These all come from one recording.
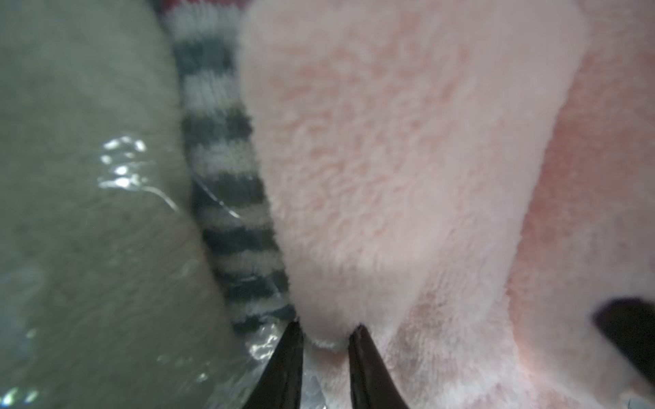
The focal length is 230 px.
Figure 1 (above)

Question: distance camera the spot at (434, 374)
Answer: 11.1 cm

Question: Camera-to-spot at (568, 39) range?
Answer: 7.6 cm

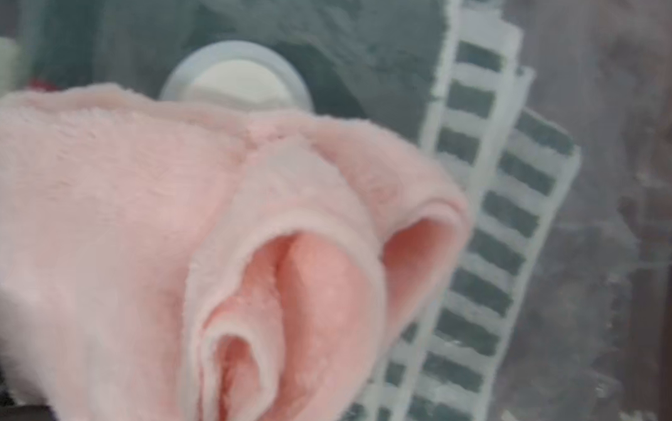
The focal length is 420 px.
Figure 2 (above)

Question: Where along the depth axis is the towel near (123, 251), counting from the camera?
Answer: 11.9 cm

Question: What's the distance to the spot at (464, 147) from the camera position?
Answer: 16.8 cm

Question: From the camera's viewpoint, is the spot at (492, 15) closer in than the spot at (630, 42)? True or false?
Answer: true

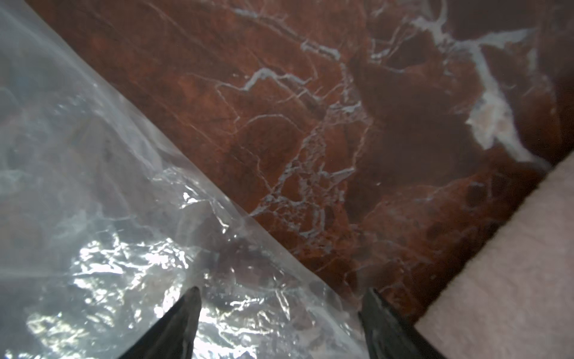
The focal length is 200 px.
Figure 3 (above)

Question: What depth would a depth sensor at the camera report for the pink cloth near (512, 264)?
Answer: 7.6 cm

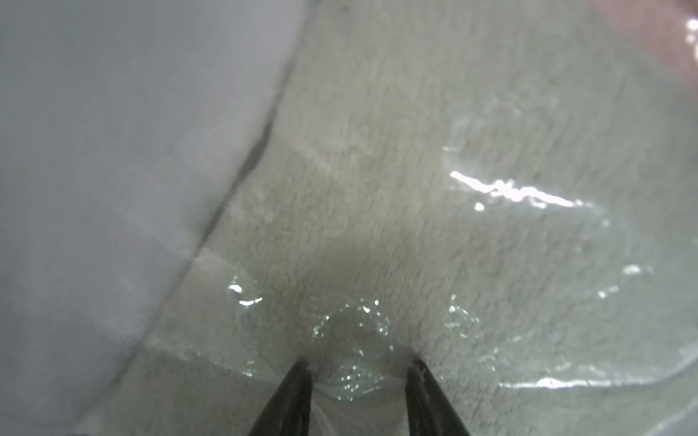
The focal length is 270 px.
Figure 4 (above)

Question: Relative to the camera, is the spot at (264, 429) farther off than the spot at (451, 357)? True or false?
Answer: false

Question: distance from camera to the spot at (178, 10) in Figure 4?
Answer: 10.8 cm

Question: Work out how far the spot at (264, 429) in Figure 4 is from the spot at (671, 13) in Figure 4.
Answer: 16.1 cm

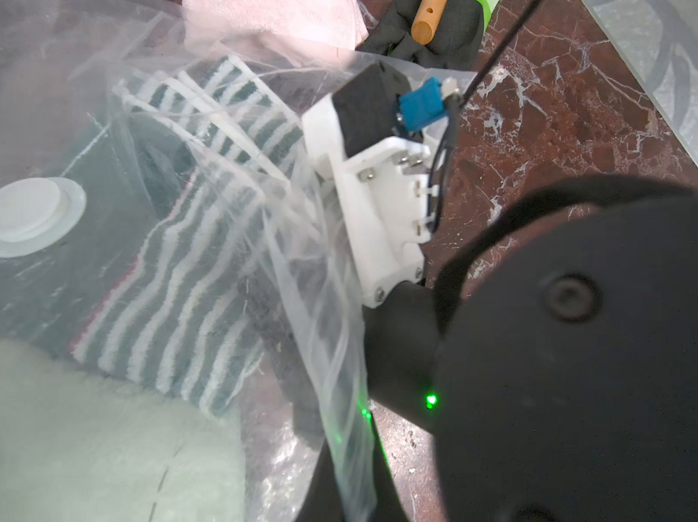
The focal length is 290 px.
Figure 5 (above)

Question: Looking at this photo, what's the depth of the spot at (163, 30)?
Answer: 25.0 cm

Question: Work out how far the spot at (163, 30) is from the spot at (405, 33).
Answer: 21.5 cm

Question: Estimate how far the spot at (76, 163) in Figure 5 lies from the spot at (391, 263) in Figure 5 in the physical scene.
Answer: 24.7 cm

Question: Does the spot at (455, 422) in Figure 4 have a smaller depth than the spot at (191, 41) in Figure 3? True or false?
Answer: true

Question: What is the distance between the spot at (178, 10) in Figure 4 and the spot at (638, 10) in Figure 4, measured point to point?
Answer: 15.8 cm

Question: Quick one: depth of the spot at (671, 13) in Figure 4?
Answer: 7.9 cm

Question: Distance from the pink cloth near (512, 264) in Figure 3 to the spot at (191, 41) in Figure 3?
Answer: 15.7 cm

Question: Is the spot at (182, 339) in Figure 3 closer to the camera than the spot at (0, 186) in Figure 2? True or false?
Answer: true

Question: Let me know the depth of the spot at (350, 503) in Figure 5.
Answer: 6.2 cm

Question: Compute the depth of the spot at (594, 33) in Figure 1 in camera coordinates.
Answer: 7.7 cm

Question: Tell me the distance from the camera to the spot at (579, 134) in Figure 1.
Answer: 8.4 cm

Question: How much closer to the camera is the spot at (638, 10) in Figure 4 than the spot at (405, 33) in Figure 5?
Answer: 19.9 cm

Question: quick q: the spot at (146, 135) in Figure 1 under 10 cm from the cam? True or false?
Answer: true

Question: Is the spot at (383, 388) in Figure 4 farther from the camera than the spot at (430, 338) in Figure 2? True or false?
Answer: false

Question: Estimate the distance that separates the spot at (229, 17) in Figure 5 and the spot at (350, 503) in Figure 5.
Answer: 29.4 cm

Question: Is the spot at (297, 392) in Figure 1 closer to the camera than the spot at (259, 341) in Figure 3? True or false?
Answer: true

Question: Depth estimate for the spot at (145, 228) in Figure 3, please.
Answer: 10.0 cm

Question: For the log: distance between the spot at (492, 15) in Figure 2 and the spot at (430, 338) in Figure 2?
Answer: 11.4 cm

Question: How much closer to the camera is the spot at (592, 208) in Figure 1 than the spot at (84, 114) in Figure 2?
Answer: 2.7 cm

